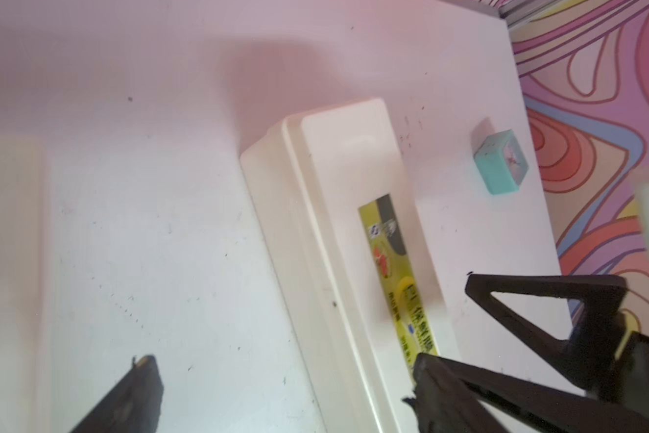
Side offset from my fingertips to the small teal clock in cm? right: 27.1
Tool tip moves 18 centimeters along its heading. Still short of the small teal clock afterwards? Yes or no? yes
